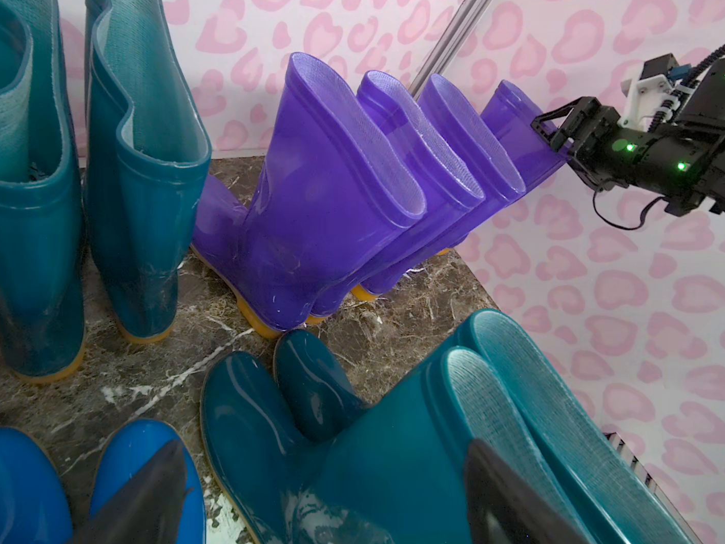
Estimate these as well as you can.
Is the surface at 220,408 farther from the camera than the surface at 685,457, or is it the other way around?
surface at 685,457
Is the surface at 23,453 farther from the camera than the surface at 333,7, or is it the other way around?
surface at 333,7
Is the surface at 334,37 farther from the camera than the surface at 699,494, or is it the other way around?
surface at 699,494
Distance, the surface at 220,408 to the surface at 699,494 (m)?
0.800
